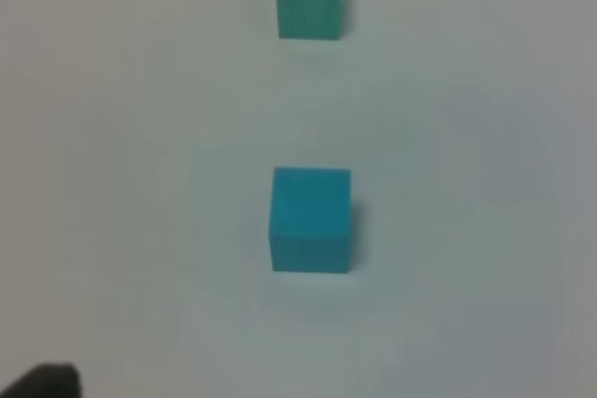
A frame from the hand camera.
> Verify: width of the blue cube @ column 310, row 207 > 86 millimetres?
no
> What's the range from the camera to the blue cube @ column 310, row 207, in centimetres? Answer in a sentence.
Seen from the camera, the blue cube @ column 310, row 207 lies at a depth of 37.9 centimetres.
